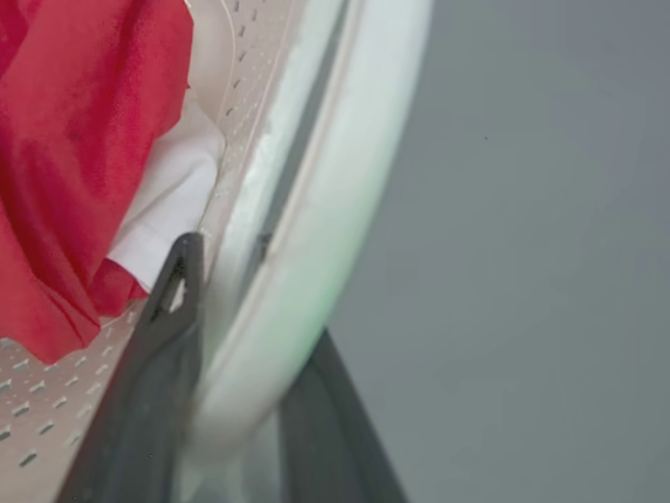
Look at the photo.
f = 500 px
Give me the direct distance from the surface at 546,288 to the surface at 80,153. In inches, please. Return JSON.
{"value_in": 10.5}

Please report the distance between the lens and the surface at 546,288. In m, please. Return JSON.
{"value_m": 0.323}

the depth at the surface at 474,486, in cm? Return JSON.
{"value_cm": 30.4}

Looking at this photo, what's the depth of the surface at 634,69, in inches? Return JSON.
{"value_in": 14.0}

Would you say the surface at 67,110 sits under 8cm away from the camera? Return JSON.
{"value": false}

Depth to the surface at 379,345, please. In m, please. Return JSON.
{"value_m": 0.293}

